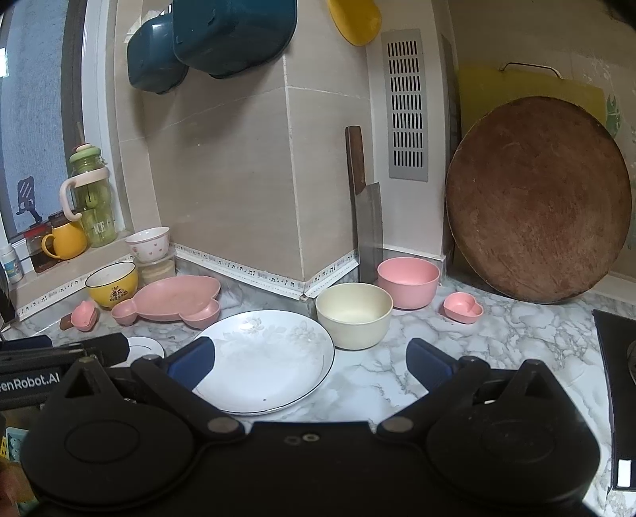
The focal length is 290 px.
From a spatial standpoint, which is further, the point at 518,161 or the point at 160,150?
the point at 160,150

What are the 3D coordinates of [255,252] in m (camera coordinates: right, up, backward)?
(-0.093, 0.029, -0.488)

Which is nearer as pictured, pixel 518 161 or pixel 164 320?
pixel 518 161

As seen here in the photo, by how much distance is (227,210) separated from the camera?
49.4 cm

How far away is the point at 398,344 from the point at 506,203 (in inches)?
11.70

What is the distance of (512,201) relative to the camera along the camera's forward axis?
403 millimetres

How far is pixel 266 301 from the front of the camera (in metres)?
0.498

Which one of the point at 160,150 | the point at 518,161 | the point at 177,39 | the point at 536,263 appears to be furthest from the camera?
the point at 160,150

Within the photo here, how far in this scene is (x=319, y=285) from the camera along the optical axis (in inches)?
18.39

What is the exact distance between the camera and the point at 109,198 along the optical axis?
58.8 centimetres

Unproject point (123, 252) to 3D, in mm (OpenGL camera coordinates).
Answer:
(-465, 43, -627)

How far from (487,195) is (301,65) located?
358mm

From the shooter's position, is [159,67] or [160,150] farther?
[160,150]

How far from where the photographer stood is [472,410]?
0.056 meters

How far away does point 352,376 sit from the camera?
35.9 centimetres

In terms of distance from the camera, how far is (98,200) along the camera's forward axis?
56.1 cm

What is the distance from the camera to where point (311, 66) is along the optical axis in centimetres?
35.0

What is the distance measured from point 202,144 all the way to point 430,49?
444 mm

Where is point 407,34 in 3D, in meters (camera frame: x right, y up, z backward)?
(0.174, 0.427, -0.388)

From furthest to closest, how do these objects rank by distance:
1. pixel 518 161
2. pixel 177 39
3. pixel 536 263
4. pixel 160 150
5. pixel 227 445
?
pixel 160 150 → pixel 536 263 → pixel 518 161 → pixel 177 39 → pixel 227 445

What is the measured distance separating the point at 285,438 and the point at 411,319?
0.442 m

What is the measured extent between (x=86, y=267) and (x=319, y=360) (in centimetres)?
58.4

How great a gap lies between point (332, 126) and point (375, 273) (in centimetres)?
29.6
